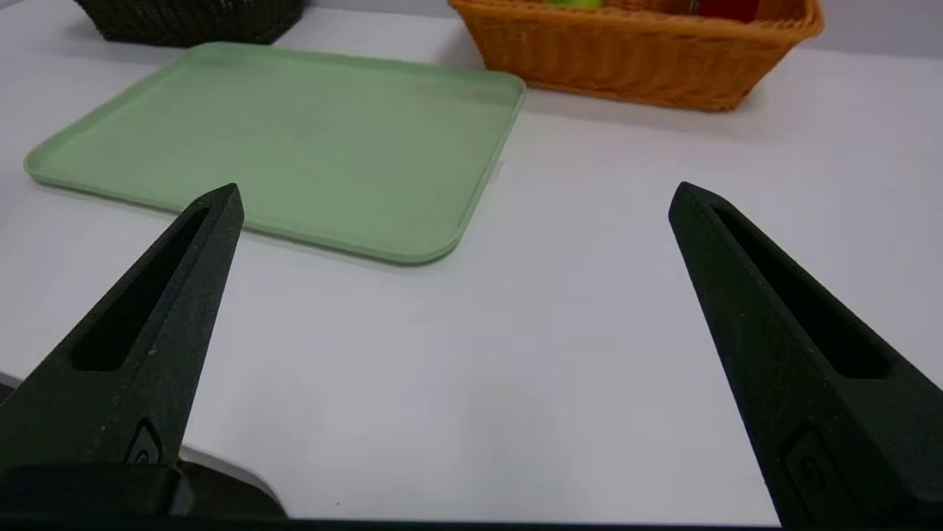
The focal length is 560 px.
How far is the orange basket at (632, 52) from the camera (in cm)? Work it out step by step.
True span ≈ 25.4 cm
Edge pixels: (460, 14), (801, 40)
Span in pixels = √((801 − 460)² + (40 − 14)²) = 342 px
Depth = focal length × true span ÷ span in pixels = 560 × 25.4 ÷ 342 = 41.6 cm
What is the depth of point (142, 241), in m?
0.39
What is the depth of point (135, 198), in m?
0.42
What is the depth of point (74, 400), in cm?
6.7
